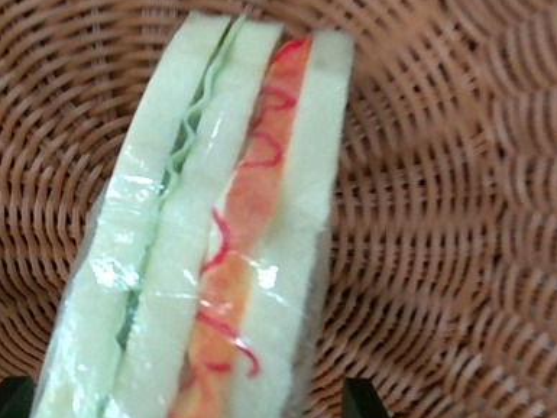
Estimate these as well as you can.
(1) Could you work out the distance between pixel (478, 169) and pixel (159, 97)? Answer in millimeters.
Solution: Roughly 103 millimeters
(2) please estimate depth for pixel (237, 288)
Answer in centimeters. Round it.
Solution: Roughly 12 centimeters
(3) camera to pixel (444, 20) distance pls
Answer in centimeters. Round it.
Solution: Roughly 16 centimeters
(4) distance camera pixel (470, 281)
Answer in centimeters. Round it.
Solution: Roughly 19 centimeters
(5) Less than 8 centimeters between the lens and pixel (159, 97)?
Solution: No
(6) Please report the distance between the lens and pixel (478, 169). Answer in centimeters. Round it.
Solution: Roughly 18 centimeters
